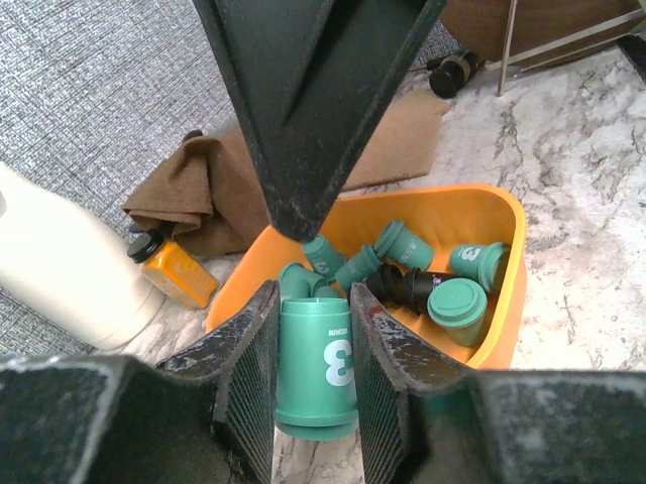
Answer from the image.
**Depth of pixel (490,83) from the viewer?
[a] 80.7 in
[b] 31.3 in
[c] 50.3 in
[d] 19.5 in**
[d] 19.5 in

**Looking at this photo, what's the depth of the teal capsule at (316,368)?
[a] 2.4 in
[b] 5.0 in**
[b] 5.0 in

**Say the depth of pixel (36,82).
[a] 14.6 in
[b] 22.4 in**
[b] 22.4 in

